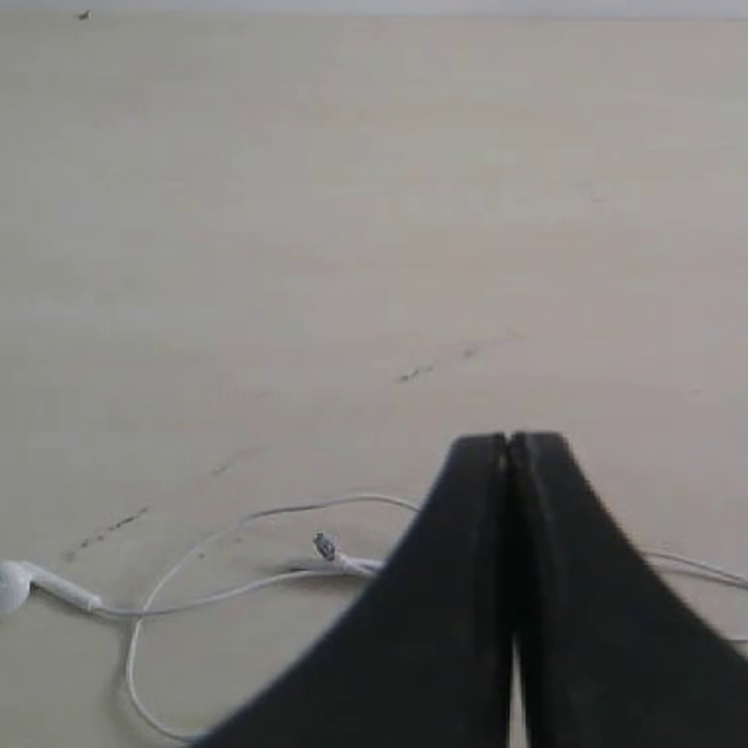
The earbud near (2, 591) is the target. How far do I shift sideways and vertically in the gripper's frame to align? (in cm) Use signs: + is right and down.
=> -15.0, 12.8
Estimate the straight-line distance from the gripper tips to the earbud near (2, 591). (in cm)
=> 24.1
